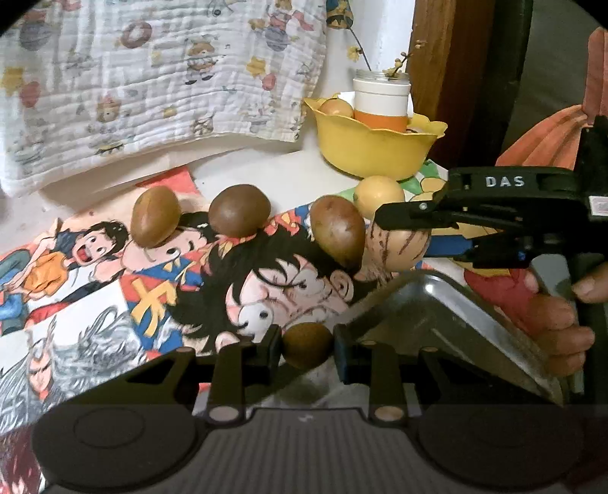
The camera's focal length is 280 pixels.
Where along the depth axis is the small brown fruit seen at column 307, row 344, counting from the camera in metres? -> 0.128 m
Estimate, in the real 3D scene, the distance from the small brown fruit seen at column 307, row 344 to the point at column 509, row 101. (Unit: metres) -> 0.665 m
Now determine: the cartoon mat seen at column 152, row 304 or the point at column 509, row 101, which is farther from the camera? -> The point at column 509, row 101
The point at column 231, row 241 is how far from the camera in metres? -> 0.282 m
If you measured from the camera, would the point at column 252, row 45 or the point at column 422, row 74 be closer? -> The point at column 252, row 45
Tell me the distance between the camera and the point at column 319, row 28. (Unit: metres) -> 0.295 m
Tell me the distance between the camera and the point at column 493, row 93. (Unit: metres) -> 0.437 m
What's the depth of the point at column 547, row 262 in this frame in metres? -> 0.128 m
